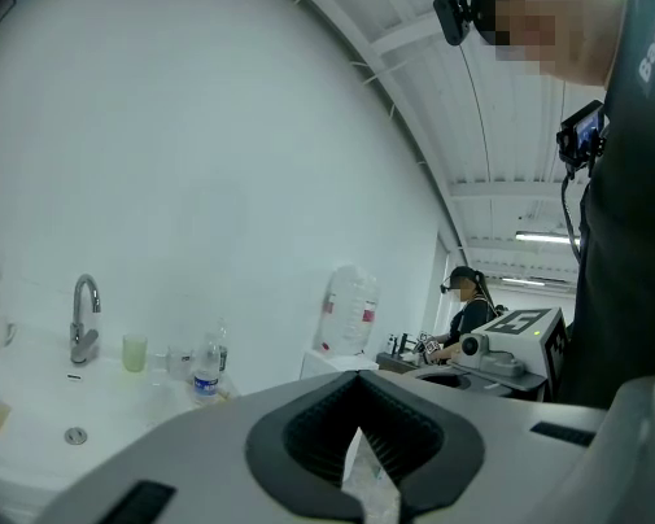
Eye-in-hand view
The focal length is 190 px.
How much more distant than the point at column 383, row 449 is the point at column 366, row 108, in cm? -> Depth difference is 116.4 centimeters.
am i right that the point at column 213, row 265 is further from camera than the point at column 418, row 117
Reply YES or NO. -> NO
How far off is the point at column 236, row 151 from whoever took this picture, in cm? -> Around 70.0 centimeters.
distance from camera to the point at column 210, row 252, in cm? -> About 66.6 centimeters from the camera.
What's the depth of the point at column 275, row 152 in this frame, in cm? -> Around 81.4 centimeters.
distance the point at column 275, row 152 and the point at column 383, row 449
(in cm) -> Best guess: 97.7 centimeters.
Calculate the distance from the point at column 418, row 117 to the point at column 366, row 108. (in cm) -> Approximately 69.6 centimeters.
